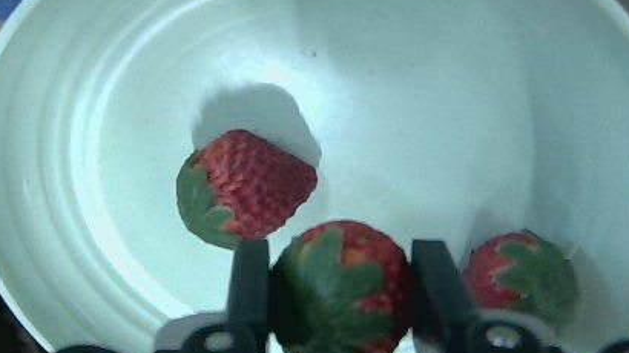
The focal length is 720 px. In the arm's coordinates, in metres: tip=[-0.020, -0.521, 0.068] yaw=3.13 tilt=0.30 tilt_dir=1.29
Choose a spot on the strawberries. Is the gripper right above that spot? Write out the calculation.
Strawberries: at (339, 295)
Where the gripper would land: (342, 277)
Offset right in the picture ≈ 0.000 m
Offset up in the picture ≈ 0.012 m (as if seen from straight overhead; perspective puts the point's pixel below the landing spot)
Picture right, in the arm's axes = (cos(yaw), sin(yaw)) = (cos(3.13), sin(3.13)) = (-1.000, 0.012)
Picture up, in the arm's axes = (-sin(yaw), cos(yaw)) = (-0.012, -1.000)
Move = offset right * picture right + offset up * picture up = 0.000 * (-1.000, 0.012) + 0.012 * (-0.012, -1.000) = (0.000, -0.012) m
Target = tip + move = (-0.020, -0.521) + (0.000, -0.012) = (-0.020, -0.533) m
Length of the move = sqrt(0.000^2 + (-0.012)^2) = 0.012 m
Lined up (within 0.02 m)? 0.012 < 0.02, so yes
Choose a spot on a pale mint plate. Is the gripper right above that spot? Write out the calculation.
Pale mint plate: at (402, 45)
Where the gripper would land: (342, 277)
Offset right in the picture ≈ 0.014 m
Offset up in the picture ≈ 0.033 m
Picture right, in the arm's axes = (cos(yaw), sin(yaw)) = (cos(3.13), sin(3.13)) = (-1.000, 0.012)
Picture up, in the arm's axes = (-sin(yaw), cos(yaw)) = (-0.012, -1.000)
Move = offset right * picture right + offset up * picture up = 0.014 * (-1.000, 0.012) + 0.033 * (-0.012, -1.000) = (-0.014, -0.033) m
Target = tip + move = (-0.020, -0.521) + (-0.014, -0.033) = (-0.034, -0.554) m
Length of the move = sqrt((-0.014)^2 + (-0.033)^2) = 0.036 m
Lined up (within 0.02 m)? 0.036 >= 0.02, so no
